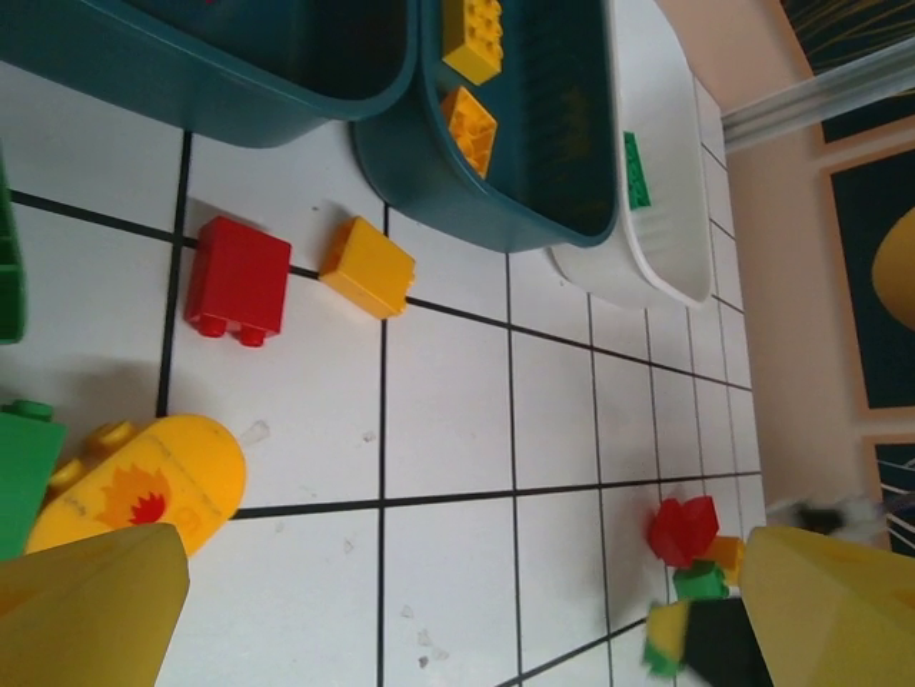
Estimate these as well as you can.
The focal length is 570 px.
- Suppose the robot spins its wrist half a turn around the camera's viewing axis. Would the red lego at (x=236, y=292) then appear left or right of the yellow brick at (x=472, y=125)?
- Right
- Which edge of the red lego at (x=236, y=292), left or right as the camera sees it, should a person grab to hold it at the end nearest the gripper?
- Right
